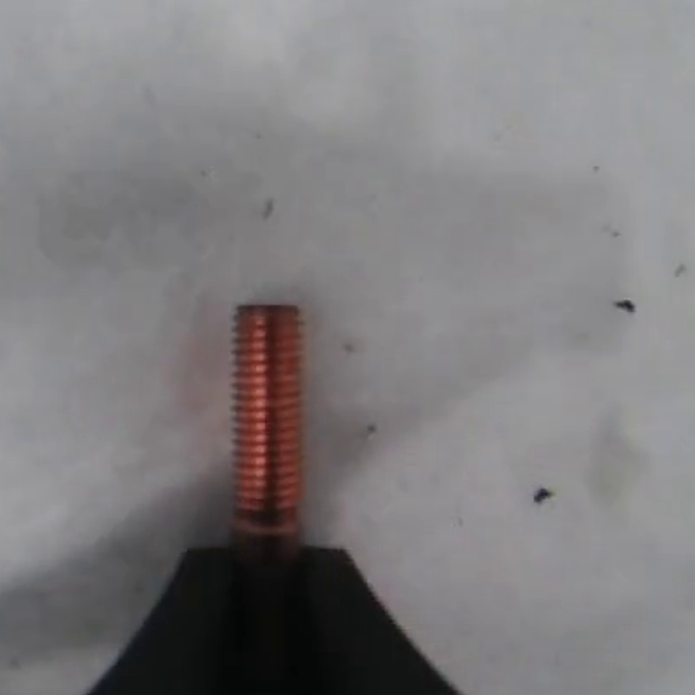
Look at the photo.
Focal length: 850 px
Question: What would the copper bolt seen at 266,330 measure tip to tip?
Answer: Around 0.03 meters

